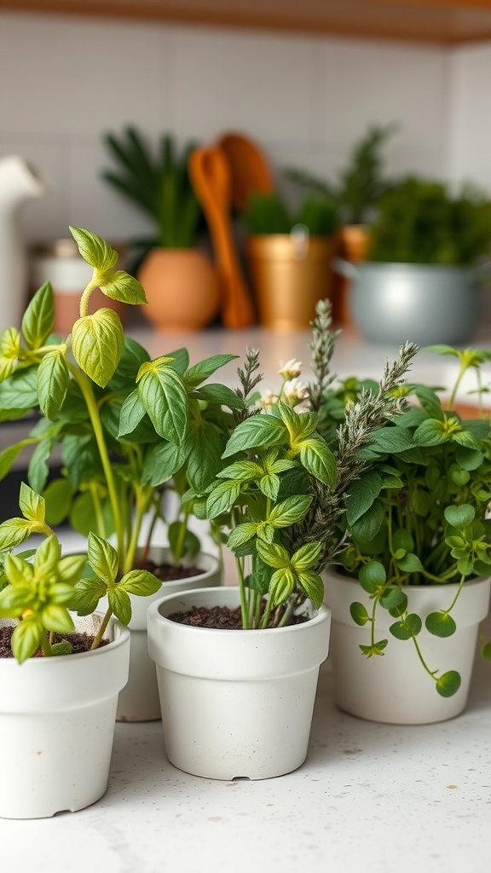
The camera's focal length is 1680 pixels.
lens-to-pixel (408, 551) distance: 1.21 m
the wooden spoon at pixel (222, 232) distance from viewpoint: 2.28 m
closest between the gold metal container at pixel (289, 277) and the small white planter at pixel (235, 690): The small white planter
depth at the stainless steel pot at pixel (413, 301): 2.06 m
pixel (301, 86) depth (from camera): 2.41 m
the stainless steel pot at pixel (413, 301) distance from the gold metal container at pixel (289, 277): 0.29 m
